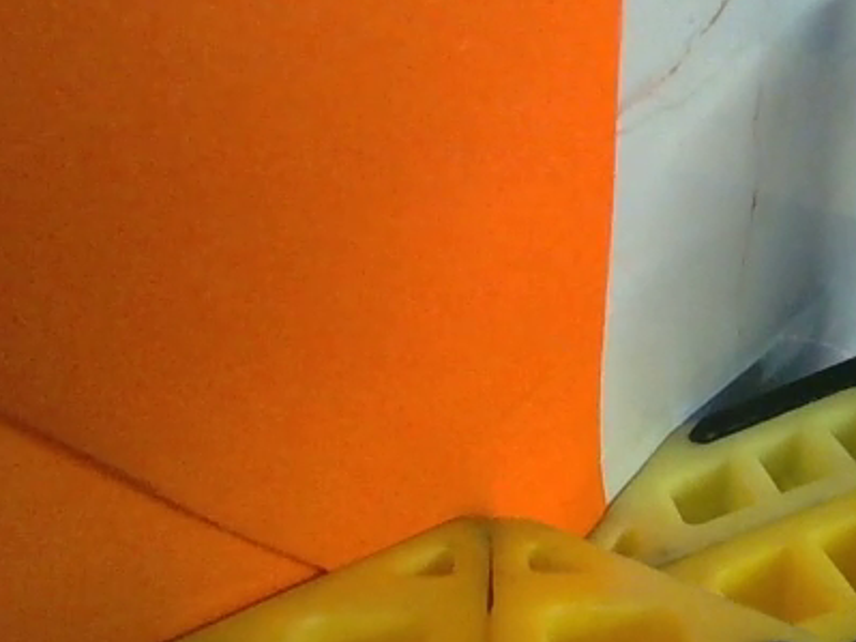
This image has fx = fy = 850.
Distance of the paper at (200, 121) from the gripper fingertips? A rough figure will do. Approximately 6 centimetres.
